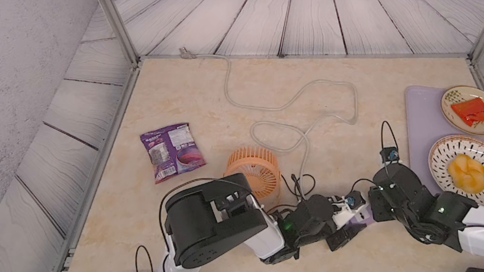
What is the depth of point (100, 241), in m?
0.851
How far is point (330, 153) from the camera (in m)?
1.005
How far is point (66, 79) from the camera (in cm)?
90.2
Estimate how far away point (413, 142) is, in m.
1.003
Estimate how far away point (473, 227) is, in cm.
54.8
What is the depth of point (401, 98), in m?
1.119
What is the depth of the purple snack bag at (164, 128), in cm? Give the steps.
Real span ≈ 13.4 cm
Edges: (140, 134), (187, 122)
Apparent span = √((187 - 140)² + (134 - 122)²) = 49 px
Focal length ≈ 360 px
Distance = focal length · real span / apparent span = 360 · 13.4 / 49 = 98.4 cm
